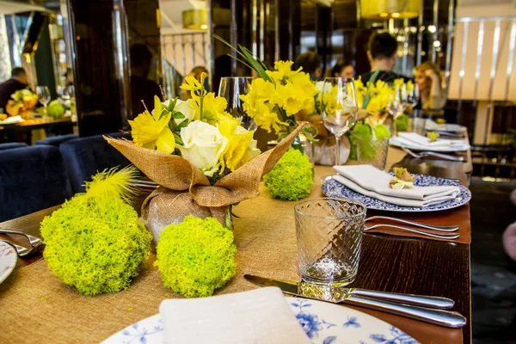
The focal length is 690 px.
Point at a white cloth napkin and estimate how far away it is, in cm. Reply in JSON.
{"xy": [386, 193], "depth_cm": 110.4}
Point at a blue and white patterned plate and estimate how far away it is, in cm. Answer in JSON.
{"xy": [391, 207], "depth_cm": 106.9}
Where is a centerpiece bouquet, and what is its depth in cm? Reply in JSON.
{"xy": [195, 157], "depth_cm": 86.6}
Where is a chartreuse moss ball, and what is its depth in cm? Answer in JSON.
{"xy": [97, 236], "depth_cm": 77.8}
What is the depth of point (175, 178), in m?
0.866
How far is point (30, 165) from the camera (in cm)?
147.8
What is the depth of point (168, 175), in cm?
86.2
